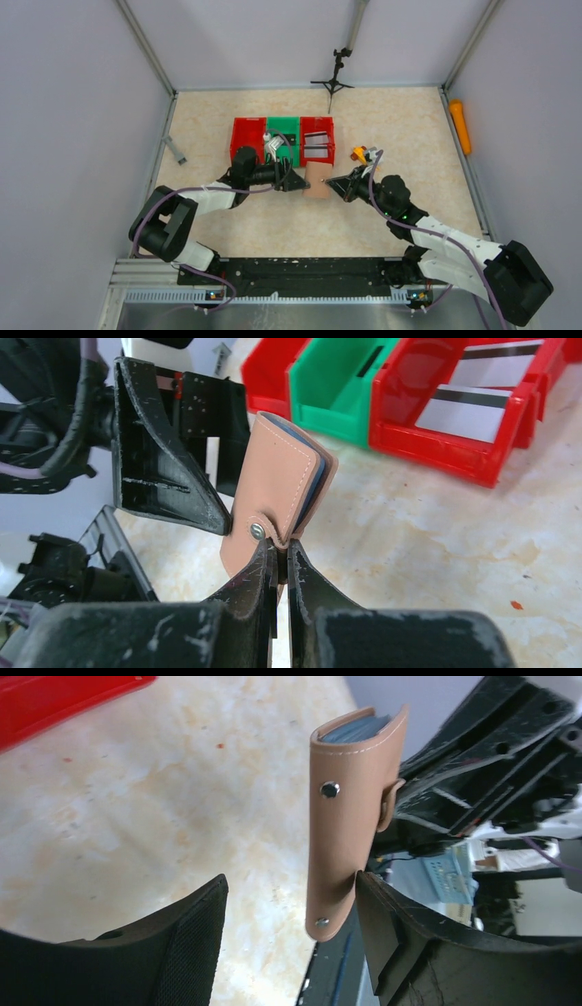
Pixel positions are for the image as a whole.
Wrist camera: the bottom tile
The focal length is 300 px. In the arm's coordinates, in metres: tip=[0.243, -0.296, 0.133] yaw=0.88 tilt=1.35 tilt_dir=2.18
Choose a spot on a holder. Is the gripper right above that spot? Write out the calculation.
Holder: pixel (350, 813)
Going straight down, the gripper lands at: (295, 879)
Error right in the picture ≈ -0.017 m, after correcting for the viewing angle (in raw pixels, the point is right of the landing spot)
Error up in the picture ≈ 0.018 m
Picture right, in the arm's axes = (cos(yaw), sin(yaw)) = (cos(0.88), sin(0.88)) = (0.637, 0.771)
Picture up, in the arm's axes = (-sin(yaw), cos(yaw)) = (-0.771, 0.637)
Move = error right · picture right + error up · picture up = -0.017 · (0.637, 0.771) + 0.018 · (-0.771, 0.637) = (-0.025, -0.002) m
New position = tip + move = (0.243, -0.296) + (-0.025, -0.002) = (0.218, -0.298) m
Distance to move = √((-0.025)² + (-0.002)²) = 0.025 m
Lined up (within 0.02 m)? 0.025 ≥ 0.02, so no
